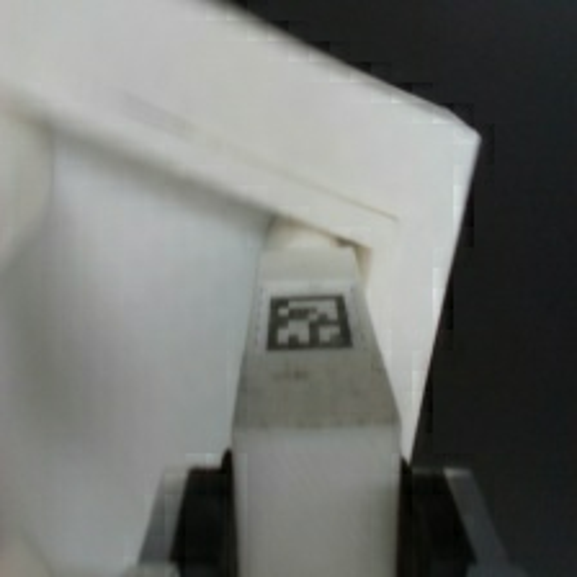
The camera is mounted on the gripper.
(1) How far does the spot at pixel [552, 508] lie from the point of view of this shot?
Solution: 19.6 cm
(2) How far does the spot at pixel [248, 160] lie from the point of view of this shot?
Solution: 13.1 cm
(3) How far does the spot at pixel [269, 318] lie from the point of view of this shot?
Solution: 9.6 cm
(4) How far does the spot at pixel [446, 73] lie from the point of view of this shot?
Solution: 15.2 cm
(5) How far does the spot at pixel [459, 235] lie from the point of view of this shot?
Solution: 16.6 cm
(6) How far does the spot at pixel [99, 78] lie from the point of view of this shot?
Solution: 12.4 cm
